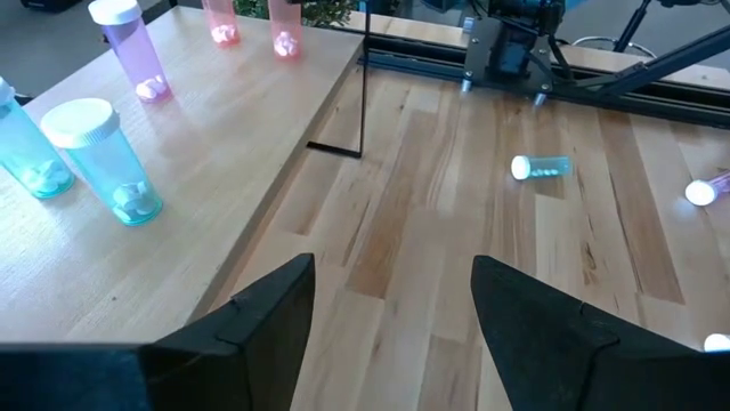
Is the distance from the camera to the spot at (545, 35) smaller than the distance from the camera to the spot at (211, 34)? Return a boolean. false
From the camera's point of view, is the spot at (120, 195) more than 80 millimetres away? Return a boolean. true
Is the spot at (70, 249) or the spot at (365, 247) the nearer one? the spot at (70, 249)
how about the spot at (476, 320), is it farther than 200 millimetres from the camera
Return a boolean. true
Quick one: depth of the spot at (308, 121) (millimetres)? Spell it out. two hundred fifty-four millimetres
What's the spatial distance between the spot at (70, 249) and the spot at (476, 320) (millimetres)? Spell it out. two hundred ninety-one millimetres
